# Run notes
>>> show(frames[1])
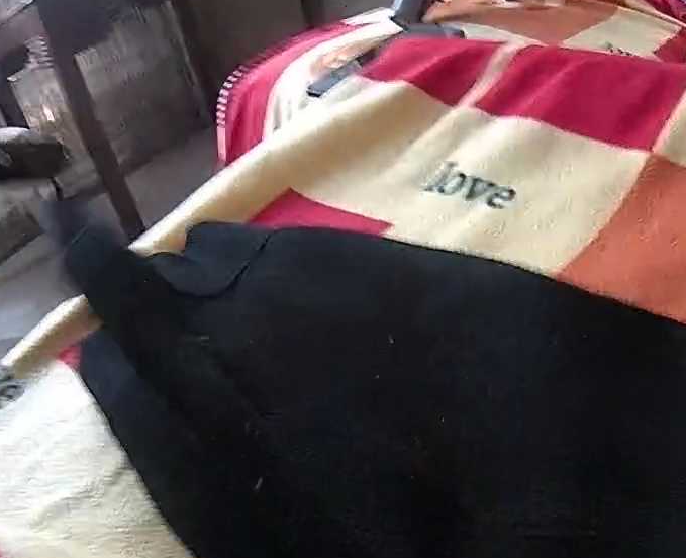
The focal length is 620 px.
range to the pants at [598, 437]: 149 mm.
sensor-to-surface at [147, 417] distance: 207 mm.
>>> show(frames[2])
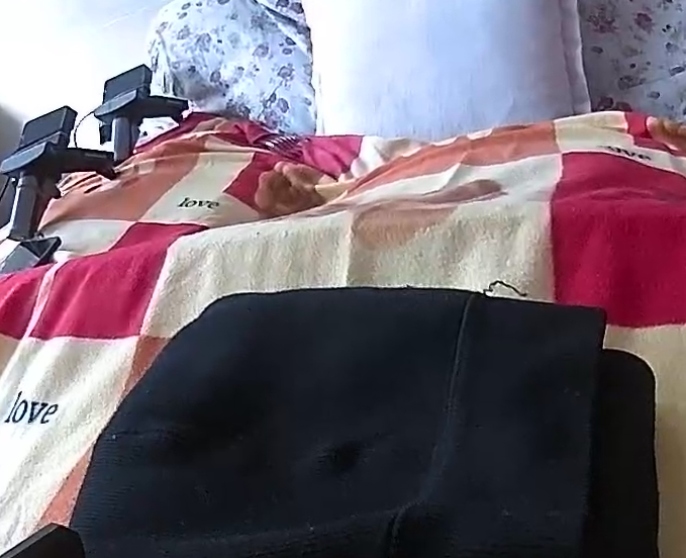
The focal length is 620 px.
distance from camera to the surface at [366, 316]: 241 mm.
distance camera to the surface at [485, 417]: 195 mm.
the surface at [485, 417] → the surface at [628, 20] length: 836 mm.
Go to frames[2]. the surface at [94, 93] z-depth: 1535 mm.
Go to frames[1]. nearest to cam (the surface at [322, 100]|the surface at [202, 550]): The surface at [202, 550].
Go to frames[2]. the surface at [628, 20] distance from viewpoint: 804 mm.
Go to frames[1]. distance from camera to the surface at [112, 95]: 2310 mm.
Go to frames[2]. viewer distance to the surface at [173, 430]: 227 mm.
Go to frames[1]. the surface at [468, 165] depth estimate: 329 mm.
